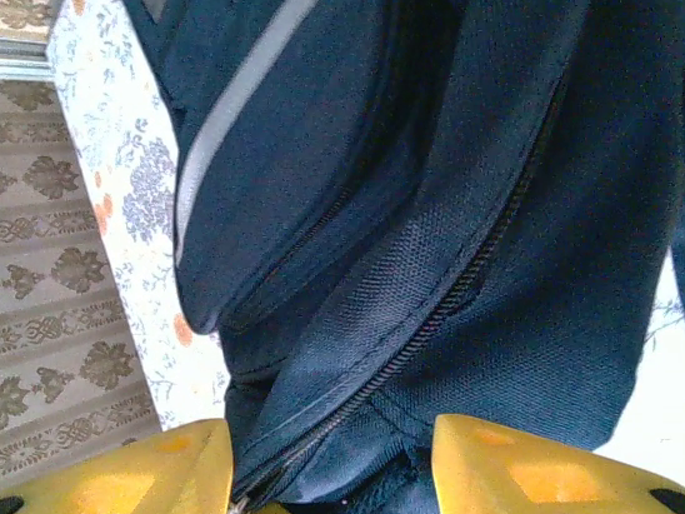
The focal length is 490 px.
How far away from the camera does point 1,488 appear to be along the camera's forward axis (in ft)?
1.83

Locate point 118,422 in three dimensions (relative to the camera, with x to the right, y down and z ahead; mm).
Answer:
(-309, 227, 660)

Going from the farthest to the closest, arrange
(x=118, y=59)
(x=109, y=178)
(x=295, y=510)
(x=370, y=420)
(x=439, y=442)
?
(x=109, y=178) → (x=118, y=59) → (x=295, y=510) → (x=370, y=420) → (x=439, y=442)

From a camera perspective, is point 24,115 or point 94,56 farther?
point 24,115

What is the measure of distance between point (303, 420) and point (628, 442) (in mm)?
189

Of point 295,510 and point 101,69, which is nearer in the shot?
point 295,510

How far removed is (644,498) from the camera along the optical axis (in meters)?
0.06

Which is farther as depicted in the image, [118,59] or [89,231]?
[89,231]

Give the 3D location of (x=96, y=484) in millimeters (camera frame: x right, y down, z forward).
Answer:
(-36, 33, 69)

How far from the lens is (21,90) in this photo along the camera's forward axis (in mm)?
694

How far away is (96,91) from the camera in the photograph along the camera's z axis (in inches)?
22.28

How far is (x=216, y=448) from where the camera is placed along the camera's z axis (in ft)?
0.27

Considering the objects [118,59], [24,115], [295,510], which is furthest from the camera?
[24,115]

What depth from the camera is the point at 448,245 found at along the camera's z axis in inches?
4.05

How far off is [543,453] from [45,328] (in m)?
0.70

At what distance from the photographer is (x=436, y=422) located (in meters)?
0.09

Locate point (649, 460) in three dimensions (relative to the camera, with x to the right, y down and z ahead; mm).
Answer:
(143, 95, 230)

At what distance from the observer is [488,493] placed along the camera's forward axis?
0.211 feet

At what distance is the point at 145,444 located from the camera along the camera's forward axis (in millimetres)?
78

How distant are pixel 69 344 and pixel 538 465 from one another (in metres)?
0.70

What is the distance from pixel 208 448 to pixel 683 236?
19.5 centimetres

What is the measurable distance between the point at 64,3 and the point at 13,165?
0.23m
